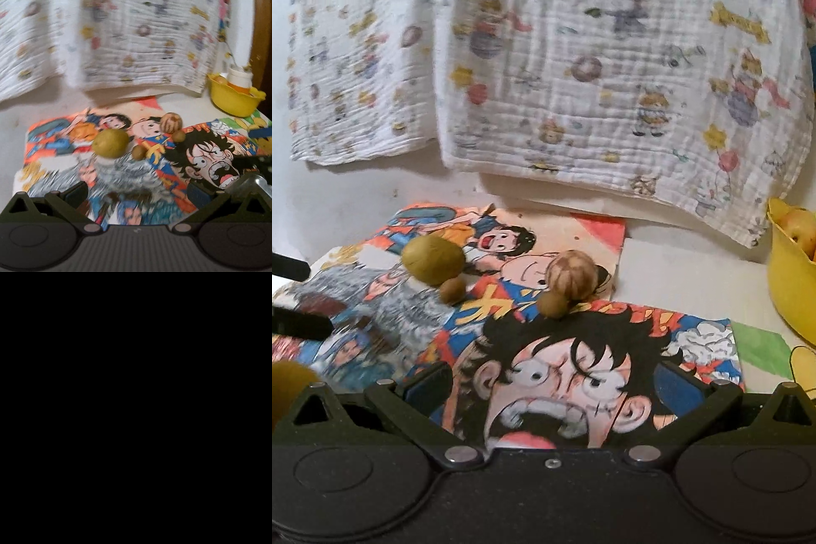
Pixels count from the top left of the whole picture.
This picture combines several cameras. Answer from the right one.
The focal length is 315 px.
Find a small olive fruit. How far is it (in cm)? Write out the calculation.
Position in the image: (452, 290)
Opposite edges: (439, 295), (466, 287)
Size in pixels = sqrt((466 - 439)^2 + (295 - 287)^2) = 28 px
Physical size ≈ 2.8 cm
Distance = focal length * physical size / size in pixels = 315 * 2.8 / 28 = 31.5 cm
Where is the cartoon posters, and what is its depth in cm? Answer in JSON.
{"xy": [696, 348], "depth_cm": 25.4}
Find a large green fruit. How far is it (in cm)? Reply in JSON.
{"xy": [432, 262], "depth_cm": 30.2}
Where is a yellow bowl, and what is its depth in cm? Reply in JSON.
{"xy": [801, 302], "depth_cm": 23.2}
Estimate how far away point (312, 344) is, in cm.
23.6
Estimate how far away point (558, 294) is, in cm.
28.3
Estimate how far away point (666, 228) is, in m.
0.397
